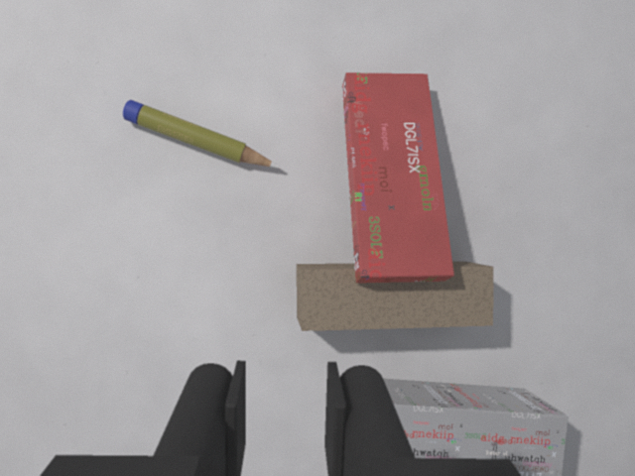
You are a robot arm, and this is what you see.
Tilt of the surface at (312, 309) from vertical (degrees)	90
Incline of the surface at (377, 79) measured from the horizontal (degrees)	19
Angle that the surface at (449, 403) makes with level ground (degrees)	90
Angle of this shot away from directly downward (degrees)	7
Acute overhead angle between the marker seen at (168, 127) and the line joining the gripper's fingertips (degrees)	19
